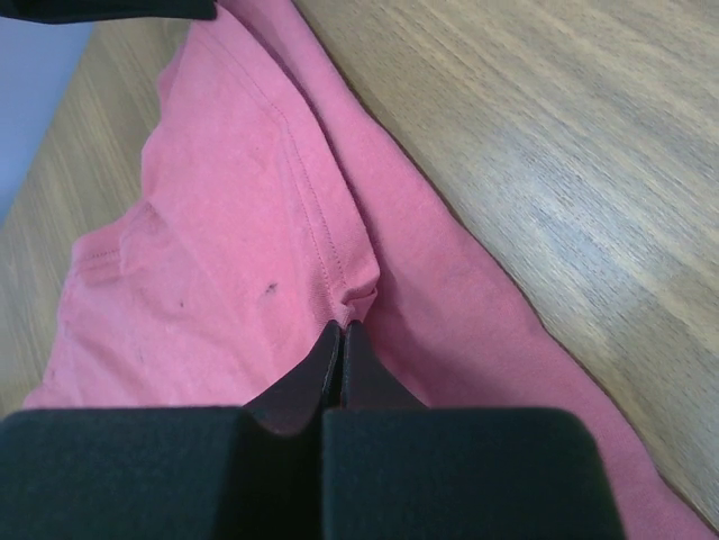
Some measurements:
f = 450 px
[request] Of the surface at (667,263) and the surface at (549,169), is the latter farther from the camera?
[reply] Yes
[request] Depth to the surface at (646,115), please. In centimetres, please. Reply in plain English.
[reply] Roughly 12.9 cm from the viewpoint.
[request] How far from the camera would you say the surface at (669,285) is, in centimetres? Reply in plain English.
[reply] Estimated at 12.4 cm.
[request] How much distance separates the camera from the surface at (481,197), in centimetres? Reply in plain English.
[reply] The surface at (481,197) sits about 15.7 cm away.
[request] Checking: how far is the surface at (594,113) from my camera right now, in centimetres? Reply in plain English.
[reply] Around 13.7 cm.
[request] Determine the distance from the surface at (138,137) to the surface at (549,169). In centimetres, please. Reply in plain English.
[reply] My estimate is 26.6 cm.
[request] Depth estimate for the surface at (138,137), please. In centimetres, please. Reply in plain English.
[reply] It's about 29.6 cm away.
